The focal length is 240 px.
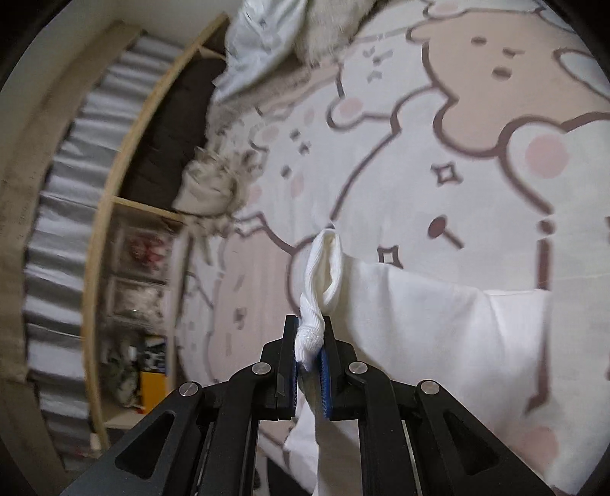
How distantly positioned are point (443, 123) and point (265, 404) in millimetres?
270

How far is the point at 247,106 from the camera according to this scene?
549mm

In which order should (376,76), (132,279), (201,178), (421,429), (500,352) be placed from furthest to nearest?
(132,279), (201,178), (376,76), (500,352), (421,429)

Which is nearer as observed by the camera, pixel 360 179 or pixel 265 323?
pixel 360 179

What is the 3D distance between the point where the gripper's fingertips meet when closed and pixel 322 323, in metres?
0.03

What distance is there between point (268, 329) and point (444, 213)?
0.24 metres

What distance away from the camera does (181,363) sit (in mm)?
538

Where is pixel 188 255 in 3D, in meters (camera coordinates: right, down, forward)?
(-0.337, -0.022, 0.618)

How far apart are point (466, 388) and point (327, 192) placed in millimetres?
260

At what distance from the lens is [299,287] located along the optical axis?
27.9 cm

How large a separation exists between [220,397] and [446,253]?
180 mm

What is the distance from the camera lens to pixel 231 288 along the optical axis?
15.41 inches

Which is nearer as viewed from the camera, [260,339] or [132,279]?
[260,339]

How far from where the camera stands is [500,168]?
0.14m

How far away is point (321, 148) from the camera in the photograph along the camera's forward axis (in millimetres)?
325

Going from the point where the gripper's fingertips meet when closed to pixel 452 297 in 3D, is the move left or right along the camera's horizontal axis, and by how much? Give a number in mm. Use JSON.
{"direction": "right", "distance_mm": 81}

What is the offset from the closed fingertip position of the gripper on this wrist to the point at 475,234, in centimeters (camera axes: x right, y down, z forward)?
(13.0, -5.8, 2.0)

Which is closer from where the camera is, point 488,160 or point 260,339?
point 488,160

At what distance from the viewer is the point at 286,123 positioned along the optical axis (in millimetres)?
429

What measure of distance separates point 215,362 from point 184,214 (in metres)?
0.40

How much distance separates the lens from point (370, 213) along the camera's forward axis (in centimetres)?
23.5

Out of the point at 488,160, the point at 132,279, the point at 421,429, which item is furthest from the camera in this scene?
the point at 132,279

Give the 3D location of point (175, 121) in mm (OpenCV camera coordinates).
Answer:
(-440, -471, 596)

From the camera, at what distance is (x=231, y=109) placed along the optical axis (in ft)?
1.89

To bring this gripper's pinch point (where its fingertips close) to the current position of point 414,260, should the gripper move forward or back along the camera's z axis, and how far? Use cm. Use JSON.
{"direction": "forward", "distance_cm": 5.7}

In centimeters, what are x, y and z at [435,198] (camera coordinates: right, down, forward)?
(11.4, -5.7, 18.2)

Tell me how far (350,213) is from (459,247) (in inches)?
5.01
